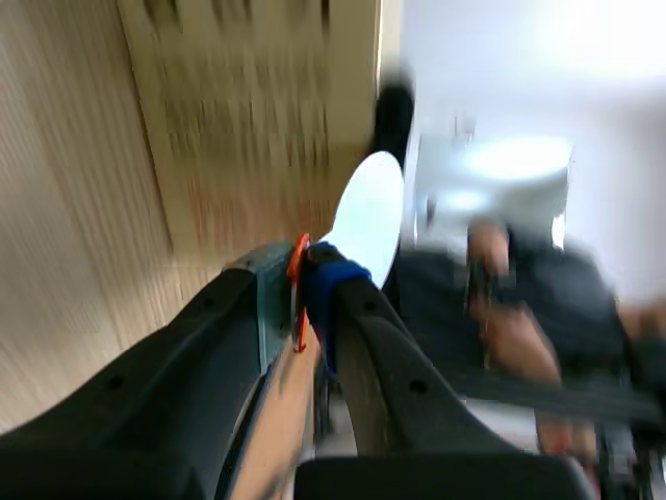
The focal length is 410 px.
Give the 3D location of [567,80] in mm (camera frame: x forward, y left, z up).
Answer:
(2072, -1175, 858)

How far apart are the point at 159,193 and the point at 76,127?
2.26 inches

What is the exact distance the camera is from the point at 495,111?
2.524 metres

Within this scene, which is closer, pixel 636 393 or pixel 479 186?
pixel 636 393

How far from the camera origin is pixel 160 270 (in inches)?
8.41

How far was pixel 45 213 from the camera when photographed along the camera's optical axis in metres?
0.139

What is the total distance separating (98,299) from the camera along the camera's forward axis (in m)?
0.171

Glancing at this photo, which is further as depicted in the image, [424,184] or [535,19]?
[424,184]

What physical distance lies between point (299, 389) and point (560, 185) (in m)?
2.462

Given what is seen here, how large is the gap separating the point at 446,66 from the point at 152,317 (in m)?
2.279

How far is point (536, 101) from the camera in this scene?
2350 mm

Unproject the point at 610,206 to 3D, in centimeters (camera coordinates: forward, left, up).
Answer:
(236.9, -159.4, 23.9)

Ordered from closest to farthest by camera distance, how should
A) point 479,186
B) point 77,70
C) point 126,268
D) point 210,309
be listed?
point 210,309, point 77,70, point 126,268, point 479,186

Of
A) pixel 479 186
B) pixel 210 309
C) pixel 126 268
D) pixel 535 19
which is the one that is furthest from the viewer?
pixel 479 186

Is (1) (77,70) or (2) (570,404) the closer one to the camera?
(1) (77,70)

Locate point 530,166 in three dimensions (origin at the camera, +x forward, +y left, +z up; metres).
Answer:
(2.588, -1.219, 0.520)

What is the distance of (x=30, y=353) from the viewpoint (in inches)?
5.56

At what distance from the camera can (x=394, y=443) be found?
0.057 metres

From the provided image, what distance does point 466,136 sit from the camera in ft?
8.530

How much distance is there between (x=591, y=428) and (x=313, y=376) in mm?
498

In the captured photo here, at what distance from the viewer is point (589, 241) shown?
7.841 ft

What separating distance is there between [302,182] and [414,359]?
122mm

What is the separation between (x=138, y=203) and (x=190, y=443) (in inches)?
5.82
